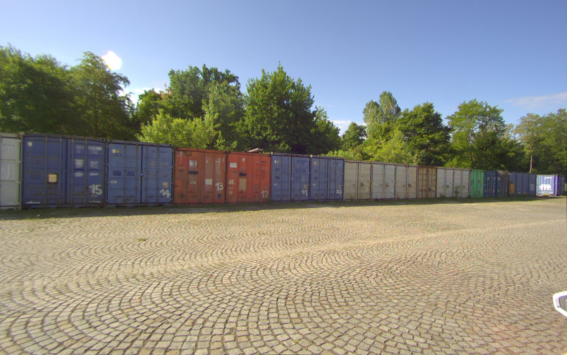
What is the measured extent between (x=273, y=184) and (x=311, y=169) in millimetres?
2666

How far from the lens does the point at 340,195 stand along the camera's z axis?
18069mm

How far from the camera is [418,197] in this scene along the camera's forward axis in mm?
21595

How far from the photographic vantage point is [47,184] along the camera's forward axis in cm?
1067

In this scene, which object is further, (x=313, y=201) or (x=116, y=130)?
(x=116, y=130)

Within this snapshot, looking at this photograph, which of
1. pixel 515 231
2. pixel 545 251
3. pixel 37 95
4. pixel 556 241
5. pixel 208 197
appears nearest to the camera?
pixel 545 251

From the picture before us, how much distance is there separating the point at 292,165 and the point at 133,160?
7863 millimetres

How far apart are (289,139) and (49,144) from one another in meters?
27.2

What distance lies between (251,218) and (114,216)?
4.31m

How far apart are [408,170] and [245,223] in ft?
53.9

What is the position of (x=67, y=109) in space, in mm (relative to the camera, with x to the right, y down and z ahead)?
(-20399, -6312, 27165)

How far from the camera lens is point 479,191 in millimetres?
26834

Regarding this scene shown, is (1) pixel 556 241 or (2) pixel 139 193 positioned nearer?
(1) pixel 556 241

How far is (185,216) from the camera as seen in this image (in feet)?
31.3

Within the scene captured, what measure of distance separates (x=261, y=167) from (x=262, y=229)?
7.44 metres

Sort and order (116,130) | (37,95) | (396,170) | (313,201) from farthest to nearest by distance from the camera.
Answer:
(116,130), (37,95), (396,170), (313,201)

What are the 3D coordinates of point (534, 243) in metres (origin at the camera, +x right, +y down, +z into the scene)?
(6.03, 1.49, 7.04)

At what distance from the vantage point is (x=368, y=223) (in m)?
9.65

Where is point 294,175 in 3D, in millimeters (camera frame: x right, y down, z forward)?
(476, -238, 16239)

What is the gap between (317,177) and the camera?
1706cm

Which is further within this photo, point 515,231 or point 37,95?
point 37,95

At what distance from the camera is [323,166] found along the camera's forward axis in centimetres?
1727

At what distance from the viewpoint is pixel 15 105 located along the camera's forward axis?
24.7 m
